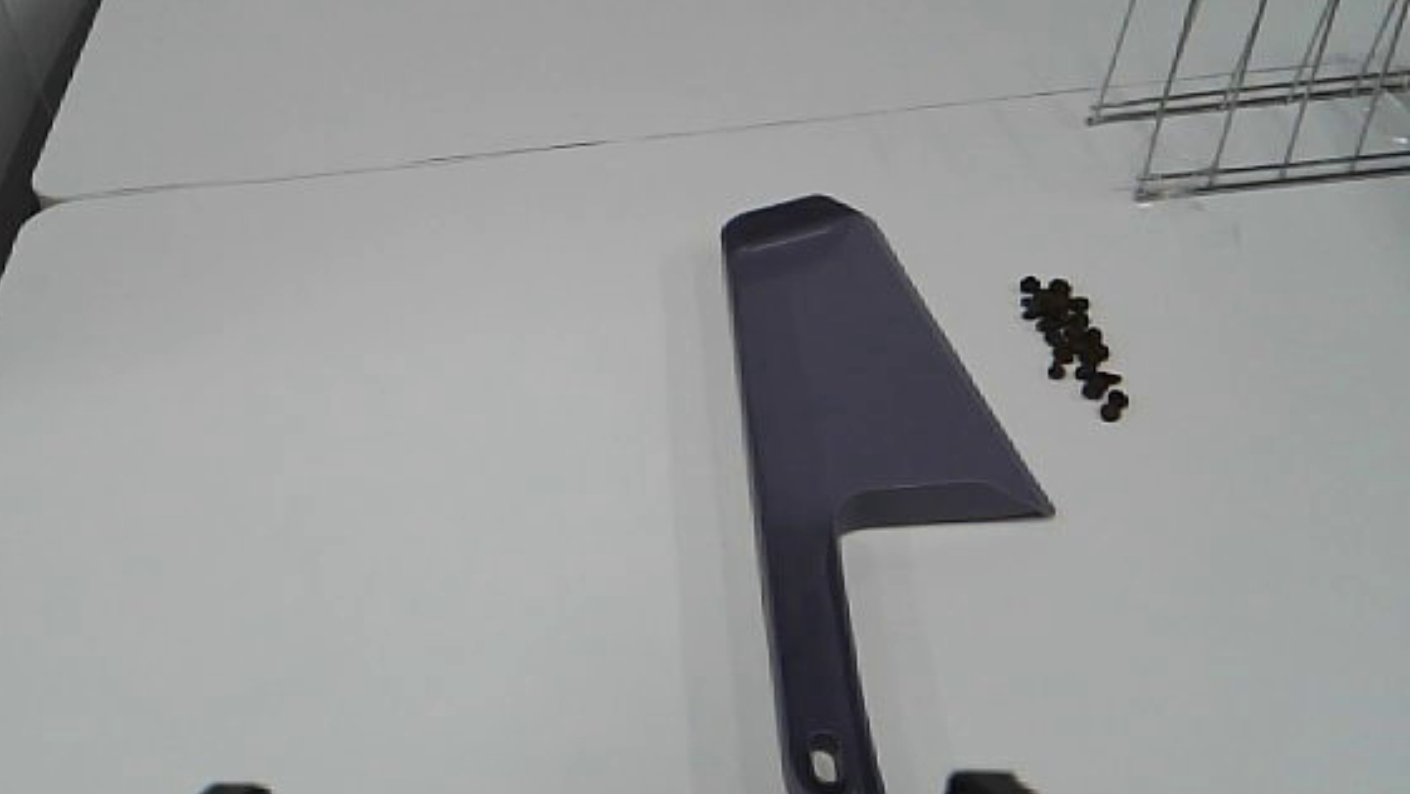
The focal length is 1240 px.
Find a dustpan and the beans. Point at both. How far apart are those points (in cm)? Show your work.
Dustpan: pixel (858, 420), depth ~ 49.3 cm
Beans: pixel (1071, 340), depth ~ 51.6 cm
Gap across the image ~ 9.9 cm
Depth gap = 51.6 - 49.3 = 2.3 cm
Total distance = sqrt(gap across the image**2 + depth gap**2) = sqrt(9.9**2 + 2.3**2) = 10.2 cm
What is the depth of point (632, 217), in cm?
59.6
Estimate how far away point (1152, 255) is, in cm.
55.0
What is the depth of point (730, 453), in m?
0.491
